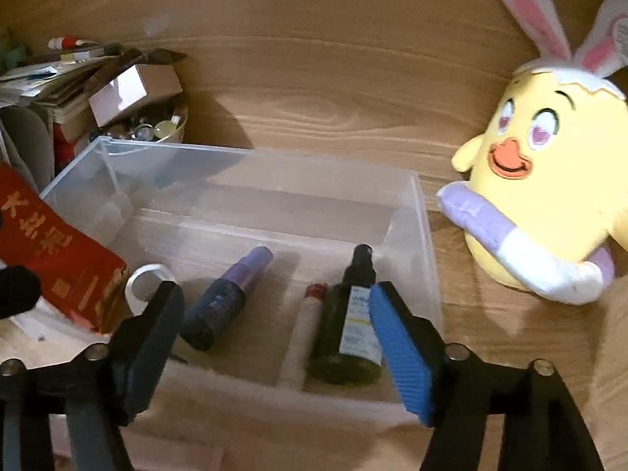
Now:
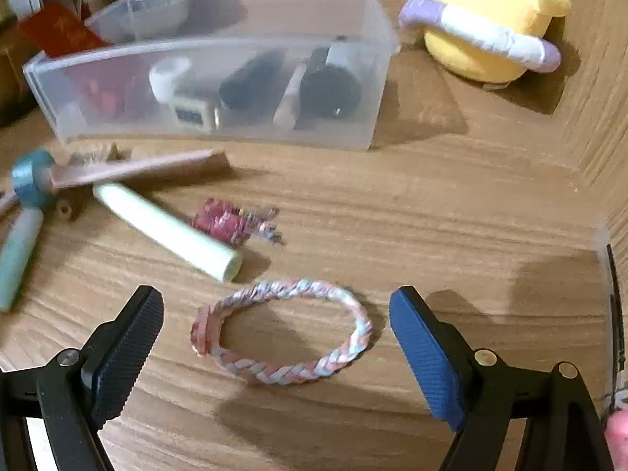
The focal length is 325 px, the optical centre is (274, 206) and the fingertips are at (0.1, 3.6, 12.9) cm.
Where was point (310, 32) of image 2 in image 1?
[327, 234]
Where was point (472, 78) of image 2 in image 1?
[512, 287]
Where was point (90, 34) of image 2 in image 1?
[51, 215]
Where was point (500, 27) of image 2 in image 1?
[565, 268]
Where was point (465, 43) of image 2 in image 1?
[518, 277]
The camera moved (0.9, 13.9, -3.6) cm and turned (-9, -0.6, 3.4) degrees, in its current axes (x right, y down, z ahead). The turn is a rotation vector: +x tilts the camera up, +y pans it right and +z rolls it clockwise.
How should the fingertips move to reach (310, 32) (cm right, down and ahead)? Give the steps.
Match in image 1: (327, 234)
Lens distortion: too large to triangulate
Depth by eye ≈ 28.5 cm
Right of the camera ≈ 3.6 cm
Down from the camera ≈ -17.1 cm
Offset = (right, down, depth) - fingertips = (3.6, -17.1, 28.5) - (0.1, 3.6, 12.9) = (3.5, -20.7, 15.6) cm
Is that point where the fingertips would close? no
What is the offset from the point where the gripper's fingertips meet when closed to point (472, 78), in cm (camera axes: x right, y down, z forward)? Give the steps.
Match in image 1: (512, 287)
Lens distortion: too large to triangulate
Depth by eye ≈ 24.5 cm
Right of the camera ≈ 18.6 cm
Down from the camera ≈ -11.9 cm
Offset = (right, down, depth) - fingertips = (18.6, -11.9, 24.5) - (0.1, 3.6, 12.9) = (18.5, -15.5, 11.6) cm
Is that point where the fingertips would close? no
